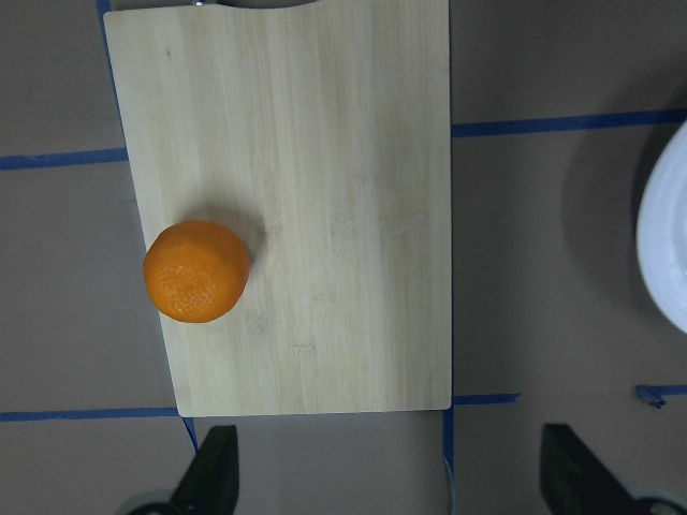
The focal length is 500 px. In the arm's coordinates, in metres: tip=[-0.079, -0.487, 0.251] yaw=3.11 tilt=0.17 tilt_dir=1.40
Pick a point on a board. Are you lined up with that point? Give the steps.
Board: pixel (292, 126)
Where the gripper would land: (369, 247)
Error right in the image: about -0.056 m
Error up in the image: about 0.094 m
Image right, in the arm's axes = (cos(yaw), sin(yaw)) = (cos(3.11), sin(3.11)) = (-1.000, 0.032)
Image up, in the arm's axes = (-sin(yaw), cos(yaw)) = (-0.032, -1.000)
Move = error right * image right + error up * image up = -0.056 * (-1.000, 0.032) + 0.094 * (-0.032, -1.000) = (0.053, -0.096) m
Goal = tip + move = (-0.079, -0.487) + (0.053, -0.096) = (-0.026, -0.583) m
Distance to move = sqrt(0.053^2 + (-0.096)^2) = 0.110 m
Lined up (within 0.02 m)? 0.110 >= 0.02, so no
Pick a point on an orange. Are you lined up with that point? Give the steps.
Orange: pixel (196, 265)
Where the gripper would land: (369, 247)
Error right in the image: about -0.115 m
Error up in the image: about 0.007 m (measured parallel to the ground, though from here the point appears below the landing spot)
Image right, in the arm's axes = (cos(yaw), sin(yaw)) = (cos(3.11), sin(3.11)) = (-1.000, 0.032)
Image up, in the arm's axes = (-sin(yaw), cos(yaw)) = (-0.032, -1.000)
Move = error right * image right + error up * image up = -0.115 * (-1.000, 0.032) + 0.007 * (-0.032, -1.000) = (0.115, -0.011) m
Goal = tip + move = (-0.079, -0.487) + (0.115, -0.011) = (0.036, -0.498) m
Distance to move = sqrt(0.115^2 + (-0.011)^2) = 0.116 m
Lined up (within 0.02 m)? 0.116 >= 0.02, so no
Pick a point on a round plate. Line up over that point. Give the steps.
Round plate: pixel (661, 222)
Where the gripper would land: (369, 247)
Error right in the image: about 0.213 m
Error up in the image: about 0.020 m
Image right, in the arm's axes = (cos(yaw), sin(yaw)) = (cos(3.11), sin(3.11)) = (-1.000, 0.032)
Image up, in the arm's axes = (-sin(yaw), cos(yaw)) = (-0.032, -1.000)
Move = error right * image right + error up * image up = 0.213 * (-1.000, 0.032) + 0.020 * (-0.032, -1.000) = (-0.214, -0.013) m
Goal = tip + move = (-0.079, -0.487) + (-0.214, -0.013) = (-0.293, -0.500) m
Distance to move = sqrt((-0.214)^2 + (-0.013)^2) = 0.214 m
Lined up before the move (within 0.02 m)? 0.214 >= 0.02, so no
